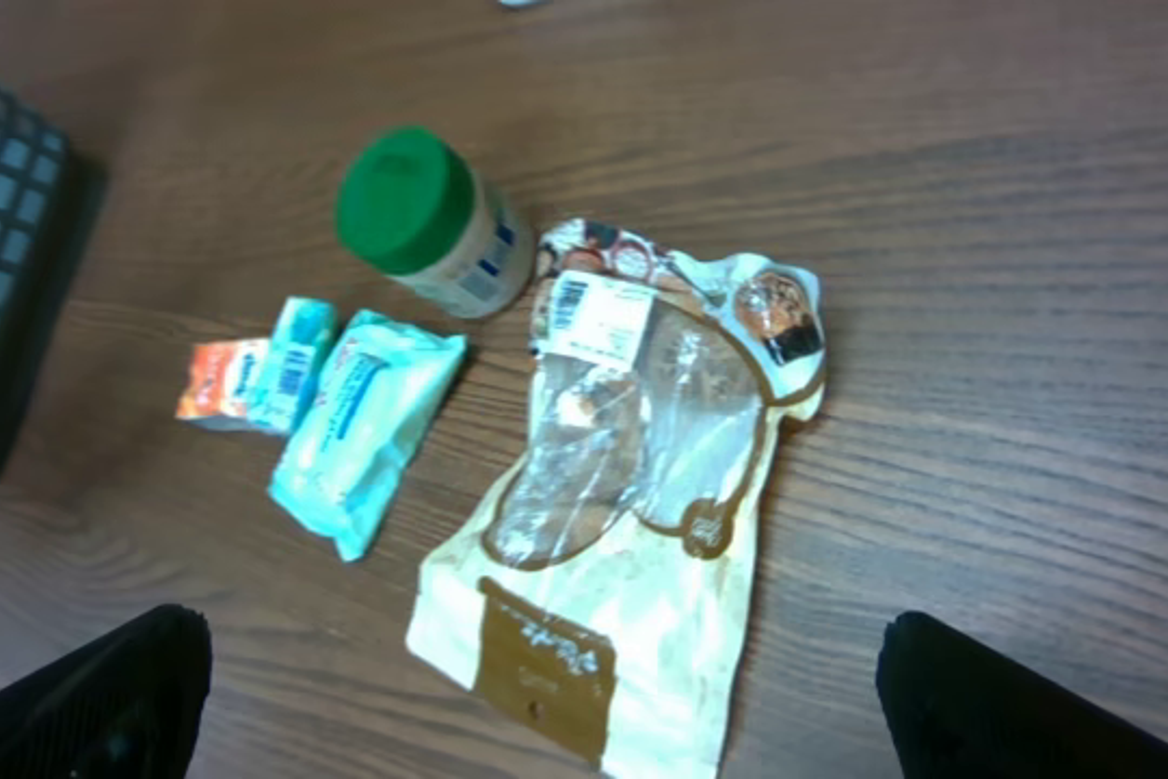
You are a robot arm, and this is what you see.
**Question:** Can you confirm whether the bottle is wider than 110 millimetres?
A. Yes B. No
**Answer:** B.

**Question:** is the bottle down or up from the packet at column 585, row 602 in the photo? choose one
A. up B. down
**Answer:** A.

